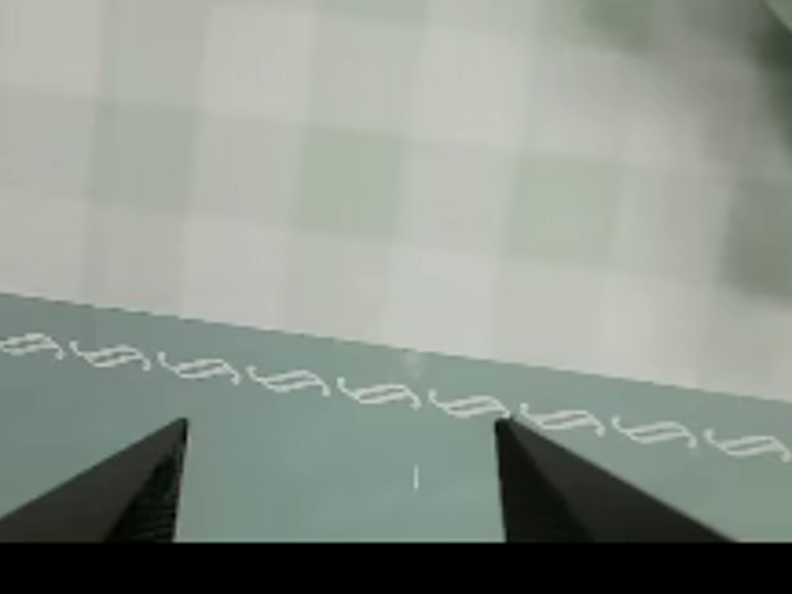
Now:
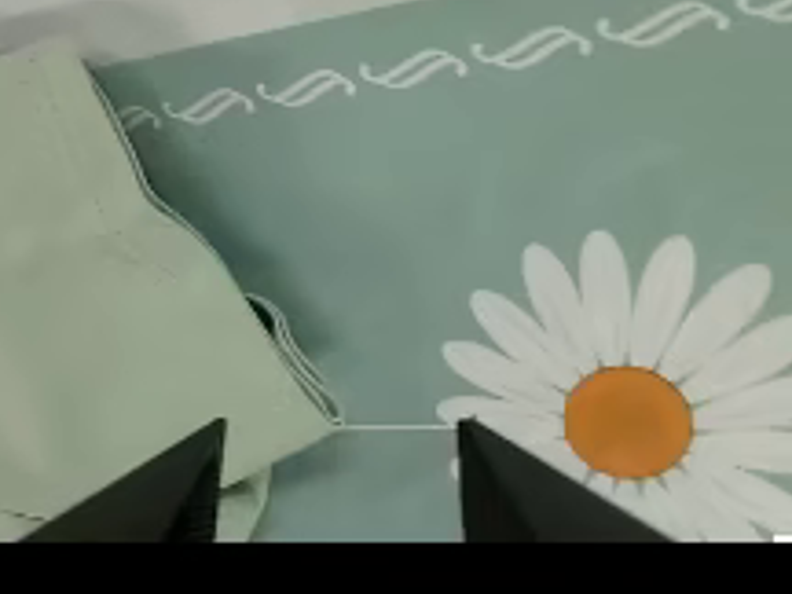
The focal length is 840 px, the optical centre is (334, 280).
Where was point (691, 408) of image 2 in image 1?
out of view
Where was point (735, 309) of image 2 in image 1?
out of view
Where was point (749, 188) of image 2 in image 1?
out of view
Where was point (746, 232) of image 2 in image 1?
out of view
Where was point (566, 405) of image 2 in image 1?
out of view
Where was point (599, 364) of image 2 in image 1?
out of view
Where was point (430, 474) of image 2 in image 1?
out of view
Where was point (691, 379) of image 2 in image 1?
out of view
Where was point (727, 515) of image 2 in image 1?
out of view
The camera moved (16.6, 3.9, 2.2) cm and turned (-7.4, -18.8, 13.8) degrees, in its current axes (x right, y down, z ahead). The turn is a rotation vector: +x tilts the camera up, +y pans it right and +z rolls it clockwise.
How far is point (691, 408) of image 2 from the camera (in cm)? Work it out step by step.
In image 1: out of view, so can't triangulate
Depth by eye ≈ 25.8 cm
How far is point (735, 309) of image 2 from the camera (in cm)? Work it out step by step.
In image 1: out of view, so can't triangulate
Depth by eye ≈ 24.6 cm
